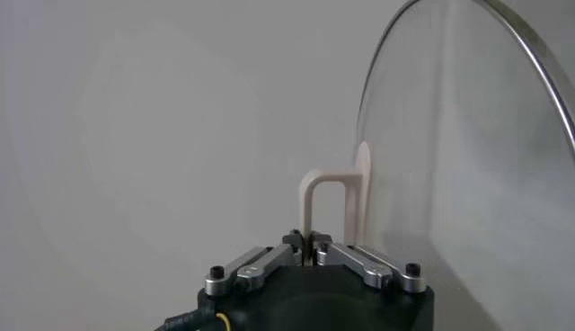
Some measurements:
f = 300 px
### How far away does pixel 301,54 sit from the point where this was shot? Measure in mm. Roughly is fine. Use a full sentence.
In this image, the depth of pixel 301,54 is roughly 525 mm.

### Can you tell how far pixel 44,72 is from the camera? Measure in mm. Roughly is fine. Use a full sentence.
Relative to the camera, pixel 44,72 sits at a depth of 548 mm.

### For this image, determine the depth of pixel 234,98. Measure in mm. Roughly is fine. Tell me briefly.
The camera depth at pixel 234,98 is 550 mm.

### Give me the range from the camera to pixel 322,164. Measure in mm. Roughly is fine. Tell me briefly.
The distance between the lens and pixel 322,164 is 566 mm.

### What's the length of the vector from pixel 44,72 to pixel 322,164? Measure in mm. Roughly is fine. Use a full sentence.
Measured in 3D, the distance from pixel 44,72 to pixel 322,164 is 550 mm.

